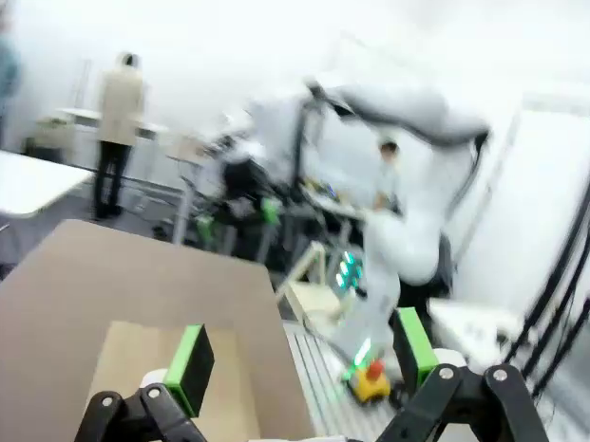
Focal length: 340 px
### How far does the camera sit from the spot at pixel (481, 24)? Measure in cm.
293

### Is the box seen at (133, 352) less than 60 cm away from where the picture was taken?
yes

### In three-dimensional space, how far apart are the box seen at (133, 352) and the spot at pixel (334, 152)? Measure in cm.
233

### How far back from the lens is the spot at pixel (345, 225)? Measure in cm.
262

### Give an estimate of the distance between the spot at pixel (492, 59) and the spot at pixel (345, 225). Measure in cm.
229

### the spot at pixel (428, 60) or the spot at pixel (476, 263) nearer to camera
spot at pixel (476, 263)

### What's nearer the camera in this picture, the spot at pixel (151, 51) or the spot at pixel (492, 59)?
spot at pixel (492, 59)

### Measure how far the spot at pixel (151, 51) and the spot at pixel (428, 60) are from each other. Measure in cm.
335

